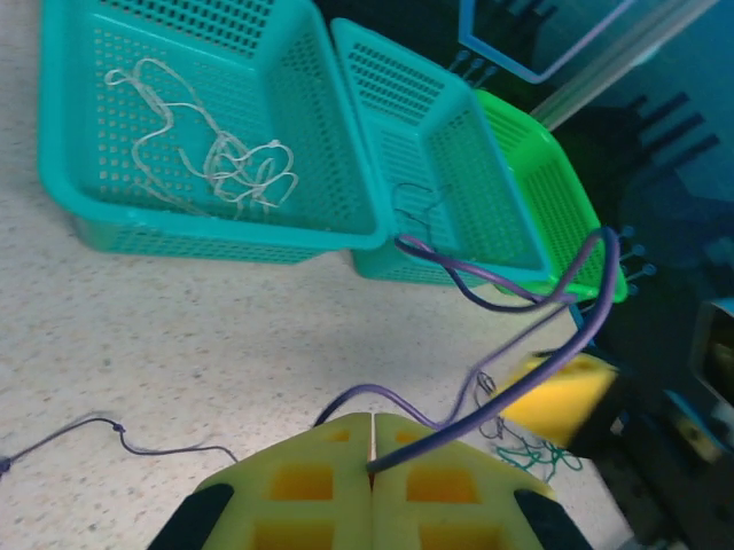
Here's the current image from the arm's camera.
- For this image, determine the depth of the spot at 304,489. [millimetres]
- 72mm.
- Can you tell how far the spot at 323,124 is from the camera in millimetres?
- 471mm.
- distance from camera to the spot at 427,309 in millimetres?
- 551mm.
- In terms of distance to the camera, which is greater: the spot at 203,77 or the spot at 466,26?
- The spot at 466,26.
- Please give distance of the spot at 18,88 from the spot at 466,26. [millimetres]
- 553mm.
